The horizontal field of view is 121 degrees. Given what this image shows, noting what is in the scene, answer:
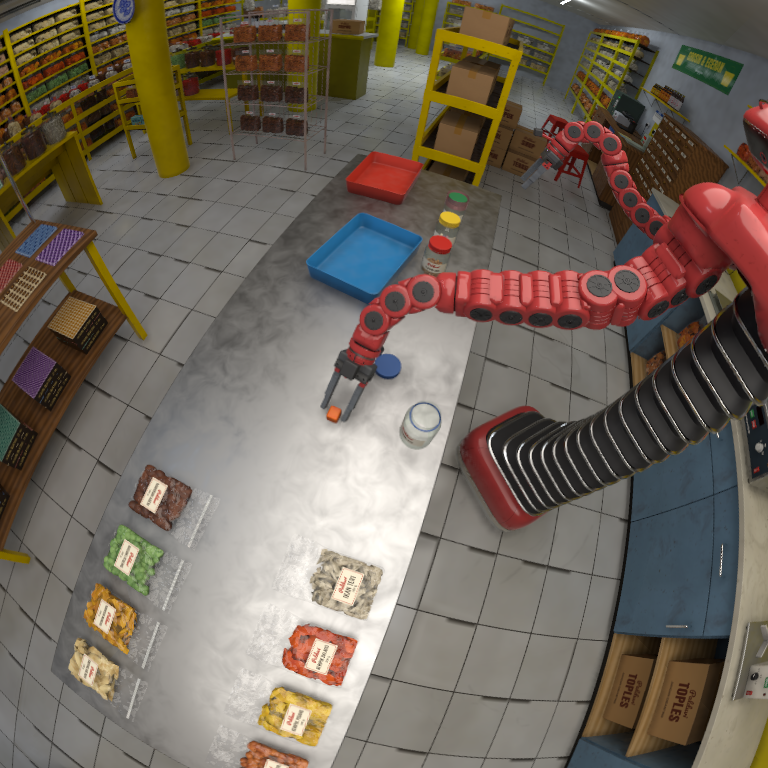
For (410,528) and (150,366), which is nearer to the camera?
(410,528)

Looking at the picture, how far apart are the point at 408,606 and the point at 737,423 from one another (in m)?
1.636

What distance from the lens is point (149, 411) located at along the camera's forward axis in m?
1.624

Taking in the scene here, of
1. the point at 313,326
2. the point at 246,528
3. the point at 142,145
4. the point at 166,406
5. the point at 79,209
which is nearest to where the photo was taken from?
the point at 246,528

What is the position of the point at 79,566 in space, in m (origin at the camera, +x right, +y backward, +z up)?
(-1.503, -1.177, -0.901)

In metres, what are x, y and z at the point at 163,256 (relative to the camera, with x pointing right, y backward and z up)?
(-1.578, -2.152, 0.913)

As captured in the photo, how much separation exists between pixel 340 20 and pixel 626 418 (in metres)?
5.391

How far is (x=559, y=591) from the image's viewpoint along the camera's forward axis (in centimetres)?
143.0

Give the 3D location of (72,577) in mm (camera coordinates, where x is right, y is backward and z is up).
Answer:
(-1546, -1138, -960)

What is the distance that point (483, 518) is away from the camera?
1.586 m

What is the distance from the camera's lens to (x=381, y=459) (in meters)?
0.801

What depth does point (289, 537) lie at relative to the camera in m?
0.693

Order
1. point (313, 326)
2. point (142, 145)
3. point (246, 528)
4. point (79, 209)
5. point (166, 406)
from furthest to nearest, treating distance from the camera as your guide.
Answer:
point (142, 145) → point (79, 209) → point (313, 326) → point (166, 406) → point (246, 528)

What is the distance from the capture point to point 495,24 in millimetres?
1241

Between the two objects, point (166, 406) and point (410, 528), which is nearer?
point (410, 528)

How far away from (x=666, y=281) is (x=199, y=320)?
2.152 m

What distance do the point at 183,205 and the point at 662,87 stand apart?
5.411m

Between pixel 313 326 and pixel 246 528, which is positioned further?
pixel 313 326

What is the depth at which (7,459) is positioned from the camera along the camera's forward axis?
1023mm

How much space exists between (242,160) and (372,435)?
10.941 feet

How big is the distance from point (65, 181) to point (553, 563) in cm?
503.3

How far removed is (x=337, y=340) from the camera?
0.940m

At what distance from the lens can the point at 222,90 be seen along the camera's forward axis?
287.4 cm
